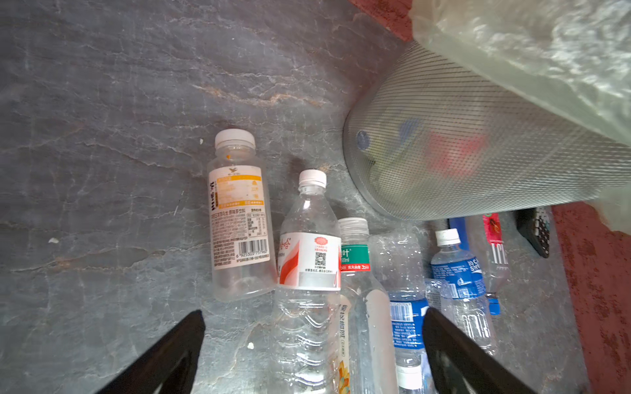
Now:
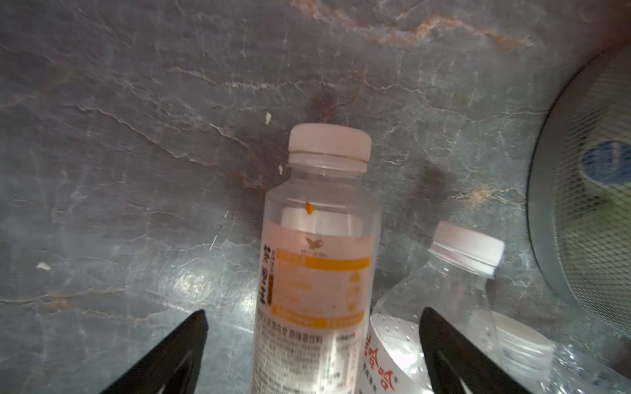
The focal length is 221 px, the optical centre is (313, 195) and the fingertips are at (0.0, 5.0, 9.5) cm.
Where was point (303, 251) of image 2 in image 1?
[229, 174]
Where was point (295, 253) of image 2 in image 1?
[225, 176]
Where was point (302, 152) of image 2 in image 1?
[221, 142]
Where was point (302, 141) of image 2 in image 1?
[220, 137]
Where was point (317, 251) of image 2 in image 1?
[235, 172]
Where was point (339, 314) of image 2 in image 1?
[250, 198]
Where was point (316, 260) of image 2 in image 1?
[235, 176]
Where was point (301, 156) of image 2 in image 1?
[221, 144]
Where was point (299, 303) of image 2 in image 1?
[231, 197]
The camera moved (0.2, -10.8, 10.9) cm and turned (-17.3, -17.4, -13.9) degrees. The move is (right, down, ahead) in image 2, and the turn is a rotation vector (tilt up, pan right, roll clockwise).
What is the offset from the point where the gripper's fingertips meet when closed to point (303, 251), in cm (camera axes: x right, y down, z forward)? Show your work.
Match in image 1: (229, 174)
Lens distortion: small
Corrected for the turn = (229, 174) rotated by (17.3, 17.4, 13.9) degrees = (312, 94)
Disparity in y = 94 - 251 = -157 px
Pixels from centre = 94 - 195 = -101 px
Depth = (focal length × move down - pixels from centre × move ahead) / disparity = (221 × (-10.8) - (-101) × 10.9) / (-157) = (-2386.8 - (-1100.9)) / (-157) = -1285.9 / (-157) = 8.2 cm
Right of the camera = (x - centre x) × depth / focal length = (303 - 313) × 8.2 / 221 = -0.4 cm
Down from the camera = (y - centre y) × depth / focal length = (251 - 195) × 8.2 / 221 = 2.1 cm
From the fingertips = (right, down, depth) - fingertips = (-0.4, 2.1, 8.2) - (0.0, 5.0, 9.5) = (-0.4, -2.9, -1.3) cm
Would closing now pinch that exact spot? no
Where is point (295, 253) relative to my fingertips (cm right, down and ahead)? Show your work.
Match in image 1: (225, 176)
Lens distortion: small
Corrected for the turn = (225, 176) rotated by (17.3, 17.4, 13.9) degrees = (307, 95)
Disparity in y = 95 - 253 = -158 px
Pixels from centre = 95 - 195 = -100 px
Depth = (focal length × move down - pixels from centre × move ahead) / disparity = (221 × (-10.8) - (-100) × 10.9) / (-158) = (-2386.8 - (-1090)) / (-158) = -1296.8 / (-158) = 8.2 cm
Right of the camera ≈ -0.6 cm
Down from the camera ≈ 2.0 cm
From the fingertips = (right, down, depth) - fingertips = (-0.6, 2.0, 8.2) - (0.0, 5.0, 9.5) = (-0.6, -3.0, -1.3) cm
Would closing now pinch that exact spot? no
